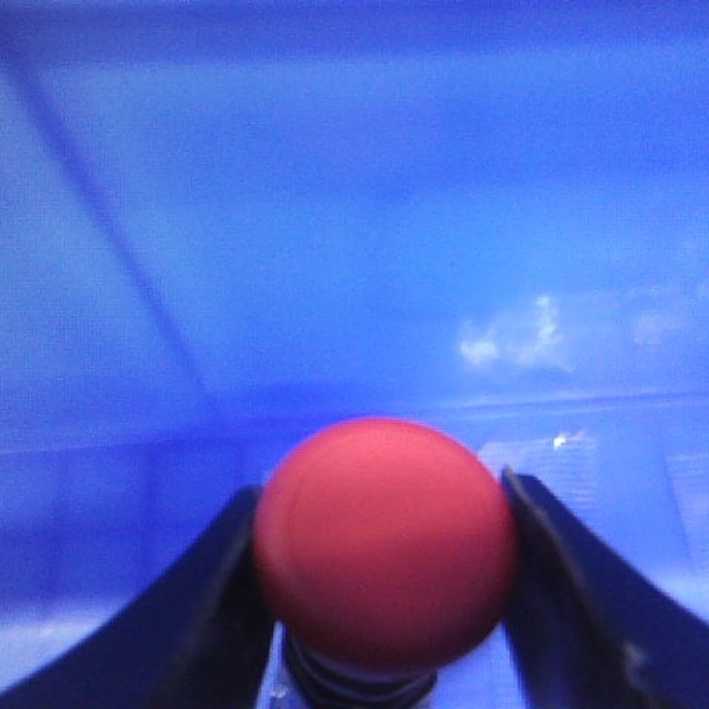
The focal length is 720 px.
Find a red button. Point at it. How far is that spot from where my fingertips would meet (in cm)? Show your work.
Where the fingertips would meet: at (387, 536), depth ~ 11.7 cm
Red button: at (386, 532), depth ~ 9.3 cm
Ahead = object depth - fingertip depth = 9.3 - 11.7 = -2.4 cm
Right of the fingertips ~ 0.0 cm
Down from the fingertips ~ -0.7 cm
Distance = sqrt(ahead**2 + right**2 + down**2) = sqrt((-2.4)**2 + 0.0**2 + (-0.7)**2) = 2.5 cm
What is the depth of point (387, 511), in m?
0.095
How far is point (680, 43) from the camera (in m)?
0.086
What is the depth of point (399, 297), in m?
0.131
